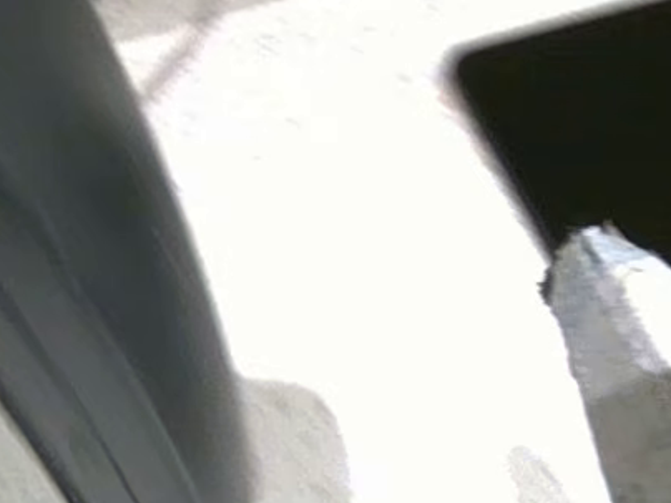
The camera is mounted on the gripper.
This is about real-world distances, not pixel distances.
the spot at pixel <427, 389>–the spot at pixel <540, 168> distance	3.7in.
the spot at pixel <339, 276>–the spot at pixel <482, 364> distance	2.1in.
the spot at pixel <440, 138>–the spot at pixel <201, 97> distance	3.5in.
camera range to the spot at pixel <482, 364>	12.8in.
the spot at pixel <339, 276> depth from viewpoint	13.7in.
